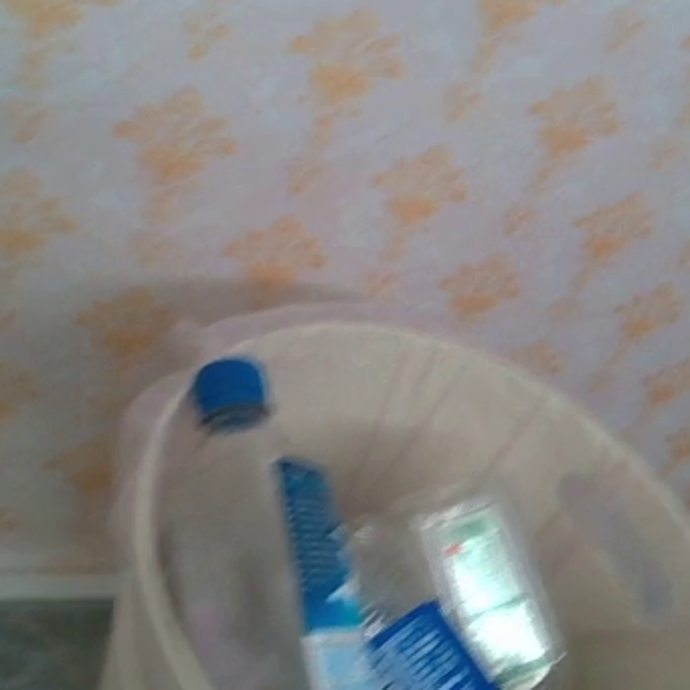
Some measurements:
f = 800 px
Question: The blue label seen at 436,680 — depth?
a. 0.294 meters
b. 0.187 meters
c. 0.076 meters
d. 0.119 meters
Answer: a

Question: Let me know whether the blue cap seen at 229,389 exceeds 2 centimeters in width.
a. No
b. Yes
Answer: b

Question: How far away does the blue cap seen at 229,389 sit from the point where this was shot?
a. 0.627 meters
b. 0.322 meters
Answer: b

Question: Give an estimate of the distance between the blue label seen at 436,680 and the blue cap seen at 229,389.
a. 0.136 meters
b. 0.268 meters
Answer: a

